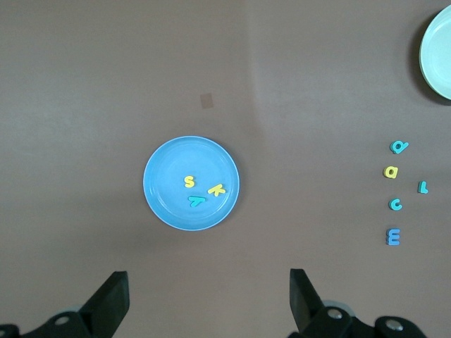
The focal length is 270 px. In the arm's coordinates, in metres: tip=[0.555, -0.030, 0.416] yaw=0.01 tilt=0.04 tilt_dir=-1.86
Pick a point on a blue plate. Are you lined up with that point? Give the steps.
Blue plate: pixel (192, 177)
Going straight down, the gripper lands at: (225, 177)
Offset right in the image ~ -0.069 m
Offset up in the image ~ 0.001 m
Image right, in the arm's axes = (cos(yaw), sin(yaw)) = (cos(0.01), sin(0.01)) = (1.000, 0.010)
Image up, in the arm's axes = (-sin(yaw), cos(yaw)) = (-0.010, 1.000)
Move = offset right * image right + offset up * image up = -0.069 * (1.000, 0.010) + 0.001 * (-0.010, 1.000) = (-0.069, 0.000) m
Target = tip + move = (0.555, -0.030) + (-0.069, 0.000) = (0.486, -0.030) m
Length of the move = sqrt((-0.069)**2 + 0.000**2) = 0.069 m
Lined up (within 0.02 m)? 0.069 >= 0.02, so no
